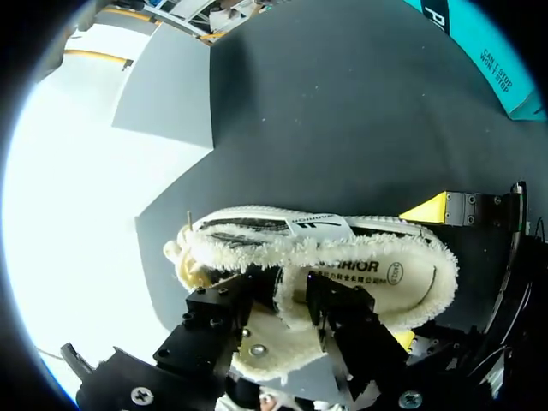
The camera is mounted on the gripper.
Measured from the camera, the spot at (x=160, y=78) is 15 centimeters away.
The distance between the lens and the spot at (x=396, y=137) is 12 centimeters.
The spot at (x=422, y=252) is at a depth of 8 centimeters.
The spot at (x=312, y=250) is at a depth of 9 centimeters.
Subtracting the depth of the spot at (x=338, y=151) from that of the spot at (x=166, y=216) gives 15 centimeters.
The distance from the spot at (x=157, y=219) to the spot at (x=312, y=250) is 36 centimeters.
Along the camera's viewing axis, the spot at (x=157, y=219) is 32 centimeters out.
